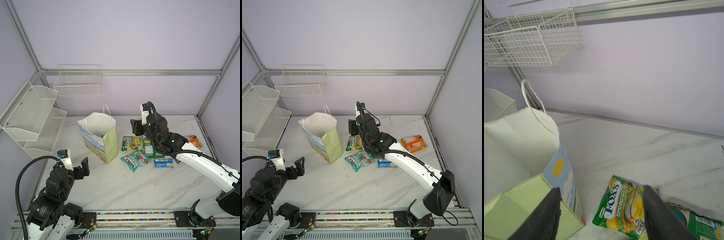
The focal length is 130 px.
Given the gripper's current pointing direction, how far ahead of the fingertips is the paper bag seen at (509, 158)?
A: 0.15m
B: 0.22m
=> B: 0.22m
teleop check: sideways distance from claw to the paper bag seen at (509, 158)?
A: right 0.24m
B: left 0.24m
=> B: left 0.24m
